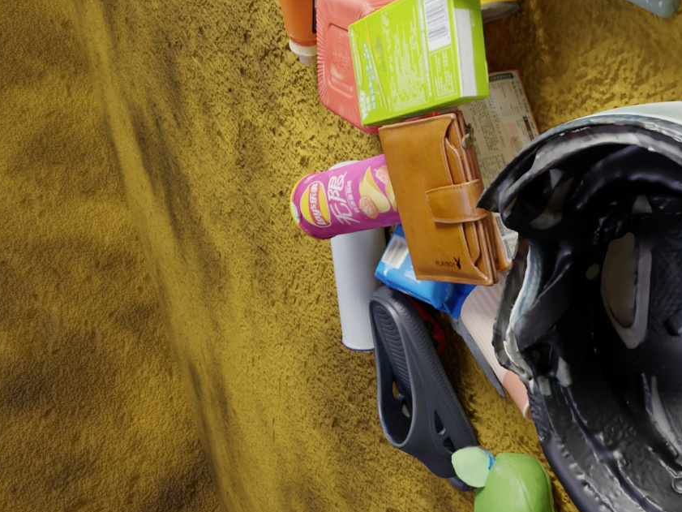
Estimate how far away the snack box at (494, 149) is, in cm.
58.8
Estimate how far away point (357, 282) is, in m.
0.850
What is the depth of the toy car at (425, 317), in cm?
84.3
